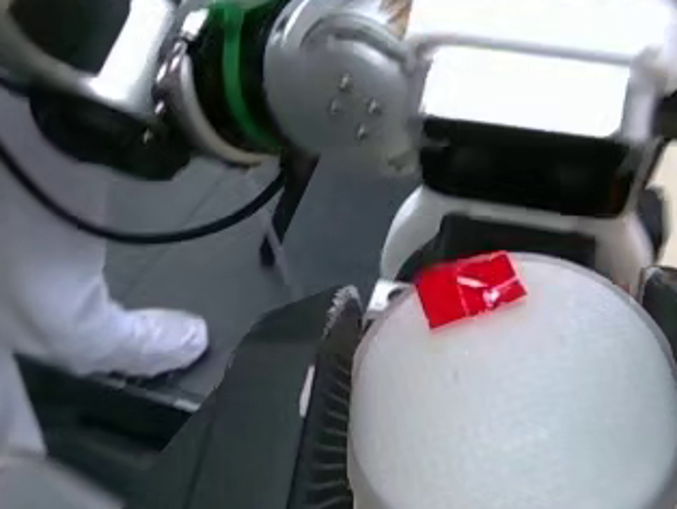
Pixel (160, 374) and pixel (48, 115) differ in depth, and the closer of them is pixel (48, 115).
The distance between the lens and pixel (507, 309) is 91 mm.
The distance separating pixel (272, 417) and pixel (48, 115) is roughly 291 mm.
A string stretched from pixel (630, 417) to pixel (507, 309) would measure 17 mm.
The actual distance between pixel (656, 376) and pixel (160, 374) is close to 1300 mm.
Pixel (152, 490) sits 66 mm from the camera.
